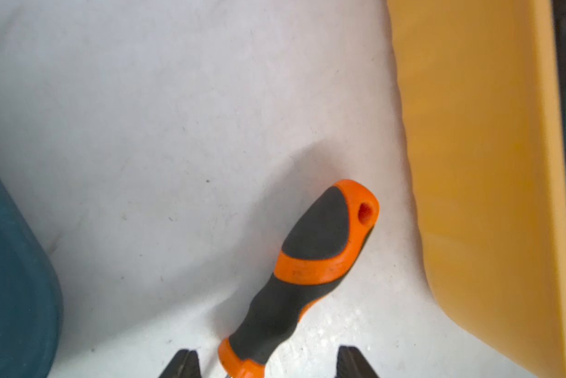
In image coordinates, is the end effector's position right of the yellow-orange plastic storage box at column 496, row 259? True or false?
false
Is the gripper pointing at the screwdriver at column 322, row 245 with an error of more than 1 centimetre? True or false?
true
After the gripper moves 1 centimetre in its pointing direction, are the fingertips beyond the point level with the screwdriver at column 322, row 245? True or false?
false
